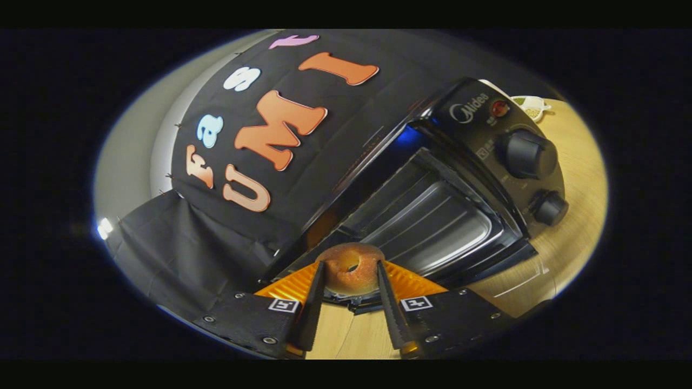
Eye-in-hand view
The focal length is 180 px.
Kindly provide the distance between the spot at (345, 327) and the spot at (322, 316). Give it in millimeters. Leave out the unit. 136
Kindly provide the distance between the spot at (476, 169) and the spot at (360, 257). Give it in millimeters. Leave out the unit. 124
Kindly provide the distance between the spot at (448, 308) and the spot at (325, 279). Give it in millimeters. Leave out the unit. 101
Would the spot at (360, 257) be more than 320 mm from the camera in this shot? No
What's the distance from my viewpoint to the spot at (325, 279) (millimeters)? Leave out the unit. 131
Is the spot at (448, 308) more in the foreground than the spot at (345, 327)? Yes
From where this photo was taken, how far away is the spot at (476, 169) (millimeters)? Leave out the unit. 95
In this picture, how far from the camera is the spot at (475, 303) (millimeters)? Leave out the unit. 55
